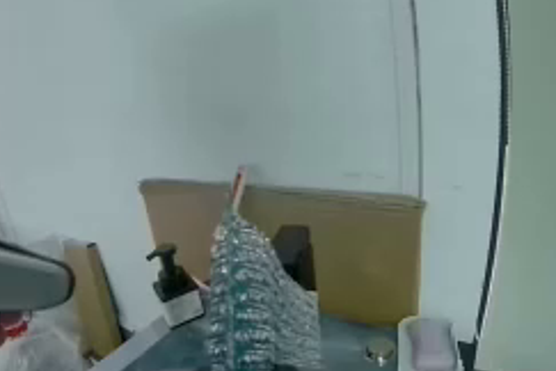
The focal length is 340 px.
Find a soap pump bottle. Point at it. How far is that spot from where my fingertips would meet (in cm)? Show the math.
Where the fingertips would meet: pixel (228, 362), depth ≈ 10.7 cm
Soap pump bottle: pixel (177, 291), depth ≈ 56.5 cm
Forward = object depth - fingertip depth = 56.5 - 10.7 = 45.8 cm
Right of the fingertips ≈ -11.4 cm
Down from the fingertips ≈ 10.3 cm
Distance = √(forward² + right² + down²) = √(45.8² + (-11.4)² + 10.3²) = 48.3 cm
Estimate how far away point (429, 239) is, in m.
0.439
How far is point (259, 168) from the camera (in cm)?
59.6
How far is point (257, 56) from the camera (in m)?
0.527
